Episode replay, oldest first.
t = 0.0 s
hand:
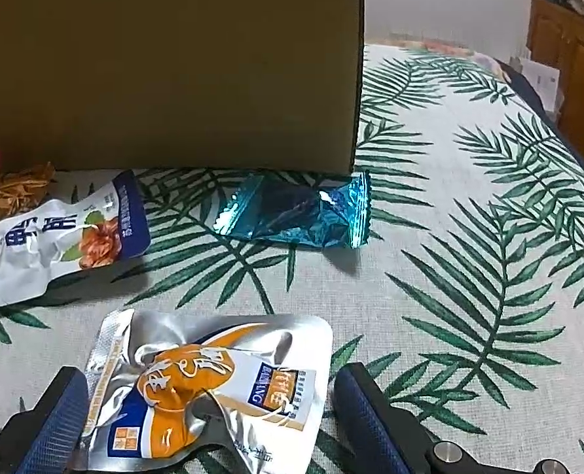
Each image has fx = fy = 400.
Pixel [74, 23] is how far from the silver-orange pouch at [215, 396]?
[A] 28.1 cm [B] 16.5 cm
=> [B]
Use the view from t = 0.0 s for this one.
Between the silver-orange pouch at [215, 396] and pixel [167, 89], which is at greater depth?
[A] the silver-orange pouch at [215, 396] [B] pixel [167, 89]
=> [B]
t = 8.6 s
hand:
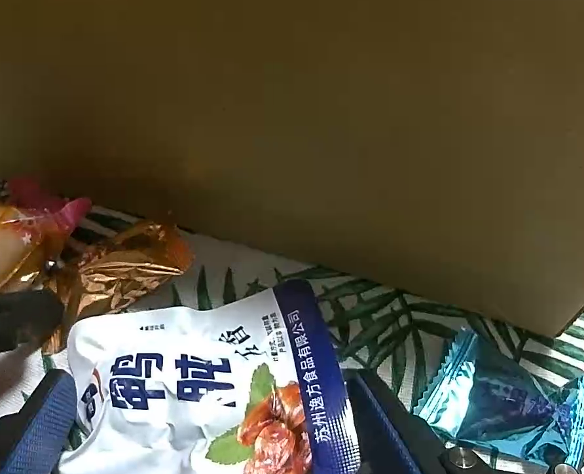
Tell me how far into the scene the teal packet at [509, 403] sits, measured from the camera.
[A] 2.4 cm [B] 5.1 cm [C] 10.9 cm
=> [C]
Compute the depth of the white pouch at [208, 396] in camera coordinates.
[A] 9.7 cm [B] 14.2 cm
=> [A]
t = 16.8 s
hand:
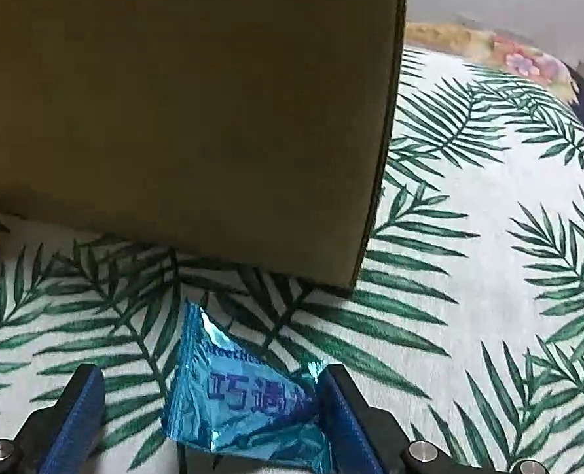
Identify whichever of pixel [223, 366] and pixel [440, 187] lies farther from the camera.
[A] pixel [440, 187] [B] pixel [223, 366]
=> [A]
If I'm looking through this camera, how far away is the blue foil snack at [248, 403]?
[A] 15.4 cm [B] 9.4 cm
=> [B]
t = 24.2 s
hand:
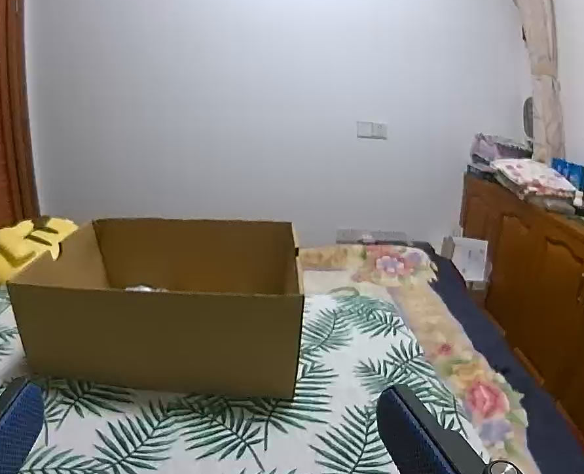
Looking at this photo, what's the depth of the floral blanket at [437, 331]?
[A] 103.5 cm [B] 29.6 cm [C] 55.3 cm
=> [A]
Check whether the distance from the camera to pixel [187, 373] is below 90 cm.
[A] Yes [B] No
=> [A]
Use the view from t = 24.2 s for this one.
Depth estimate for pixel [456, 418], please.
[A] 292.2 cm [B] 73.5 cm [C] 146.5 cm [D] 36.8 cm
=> [D]
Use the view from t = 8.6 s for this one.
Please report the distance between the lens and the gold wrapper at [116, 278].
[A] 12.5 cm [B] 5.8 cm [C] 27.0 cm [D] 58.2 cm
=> [A]
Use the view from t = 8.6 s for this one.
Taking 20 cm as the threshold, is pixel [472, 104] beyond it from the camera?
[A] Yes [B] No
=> [B]
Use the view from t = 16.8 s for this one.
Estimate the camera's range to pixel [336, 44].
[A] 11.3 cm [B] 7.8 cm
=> [B]
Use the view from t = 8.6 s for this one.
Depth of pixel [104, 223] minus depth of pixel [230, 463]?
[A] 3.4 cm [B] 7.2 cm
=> [B]
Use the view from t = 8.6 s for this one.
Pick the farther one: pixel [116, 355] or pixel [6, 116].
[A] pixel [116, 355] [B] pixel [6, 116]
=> [B]
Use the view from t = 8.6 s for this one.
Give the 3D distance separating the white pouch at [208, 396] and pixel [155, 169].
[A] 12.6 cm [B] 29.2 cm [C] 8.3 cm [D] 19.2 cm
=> [C]
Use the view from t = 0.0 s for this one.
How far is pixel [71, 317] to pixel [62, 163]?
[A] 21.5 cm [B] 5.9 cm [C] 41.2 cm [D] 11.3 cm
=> [D]
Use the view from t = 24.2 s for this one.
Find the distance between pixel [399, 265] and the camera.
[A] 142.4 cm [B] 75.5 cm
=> [A]
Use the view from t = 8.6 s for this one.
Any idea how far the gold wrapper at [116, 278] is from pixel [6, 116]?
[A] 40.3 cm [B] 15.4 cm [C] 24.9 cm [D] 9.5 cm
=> [D]
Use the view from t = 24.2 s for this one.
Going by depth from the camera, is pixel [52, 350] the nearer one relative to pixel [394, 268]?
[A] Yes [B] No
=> [A]
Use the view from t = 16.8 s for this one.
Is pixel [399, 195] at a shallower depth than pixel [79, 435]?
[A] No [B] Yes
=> [A]
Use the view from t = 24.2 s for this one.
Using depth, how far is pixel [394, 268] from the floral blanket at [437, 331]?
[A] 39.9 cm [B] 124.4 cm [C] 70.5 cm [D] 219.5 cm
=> [A]
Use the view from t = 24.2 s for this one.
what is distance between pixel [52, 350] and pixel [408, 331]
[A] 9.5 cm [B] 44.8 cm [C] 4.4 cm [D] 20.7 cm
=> [B]
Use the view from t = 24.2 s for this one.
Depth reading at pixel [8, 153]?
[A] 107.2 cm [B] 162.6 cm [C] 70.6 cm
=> [A]
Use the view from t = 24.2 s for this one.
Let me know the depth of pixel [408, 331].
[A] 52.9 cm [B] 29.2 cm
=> [A]
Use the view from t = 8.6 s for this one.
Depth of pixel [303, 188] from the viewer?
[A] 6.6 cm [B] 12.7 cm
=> [B]
